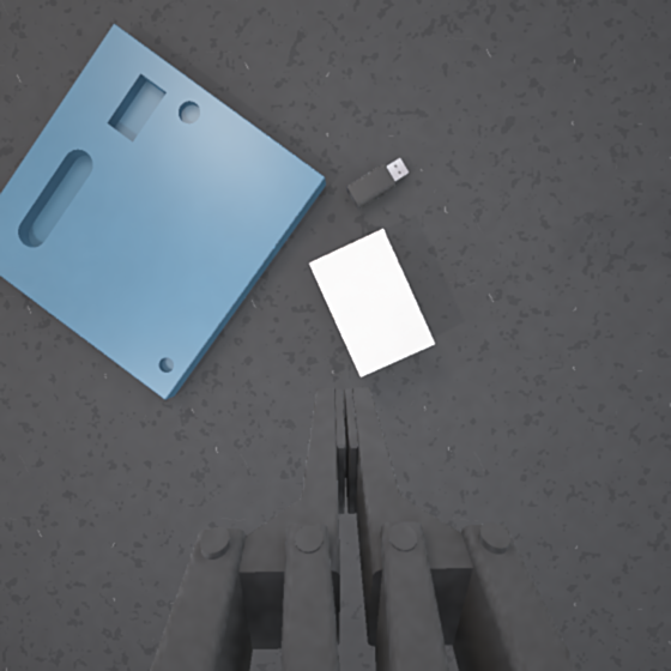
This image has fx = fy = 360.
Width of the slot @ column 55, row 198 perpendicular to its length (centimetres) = 2
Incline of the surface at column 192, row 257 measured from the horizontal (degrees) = 0
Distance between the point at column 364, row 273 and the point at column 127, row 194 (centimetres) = 18
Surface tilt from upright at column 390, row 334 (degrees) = 90
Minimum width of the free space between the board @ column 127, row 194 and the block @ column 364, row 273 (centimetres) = 3
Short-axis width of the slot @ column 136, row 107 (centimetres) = 2
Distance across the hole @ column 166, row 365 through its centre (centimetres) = 1
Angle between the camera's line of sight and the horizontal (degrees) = 87
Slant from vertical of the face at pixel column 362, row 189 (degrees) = 90
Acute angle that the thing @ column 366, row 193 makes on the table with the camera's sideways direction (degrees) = 31
